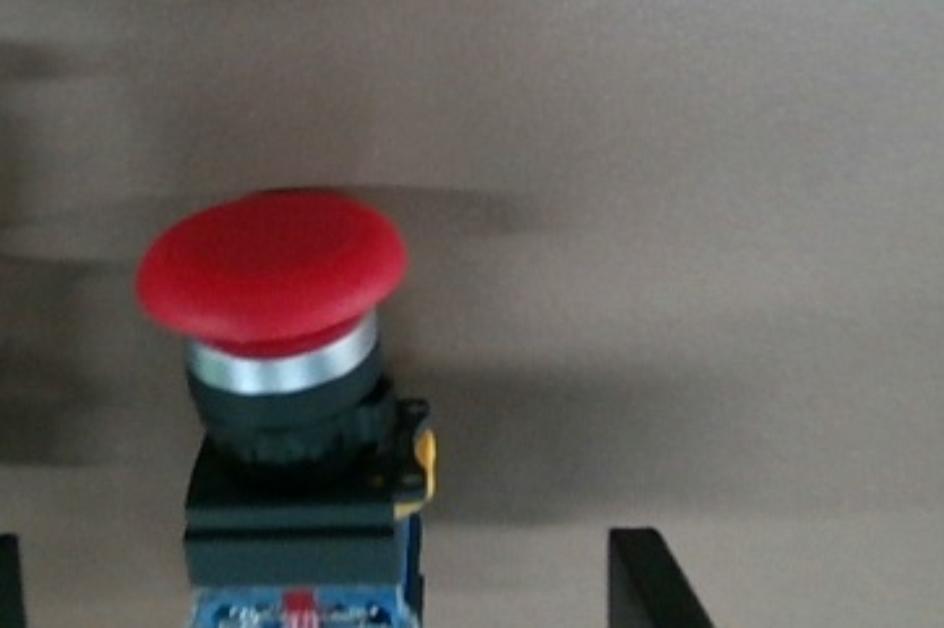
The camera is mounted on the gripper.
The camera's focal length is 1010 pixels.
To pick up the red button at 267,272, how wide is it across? 0.038 m or so.
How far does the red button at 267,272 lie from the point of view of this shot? Estimated at 0.140 m.
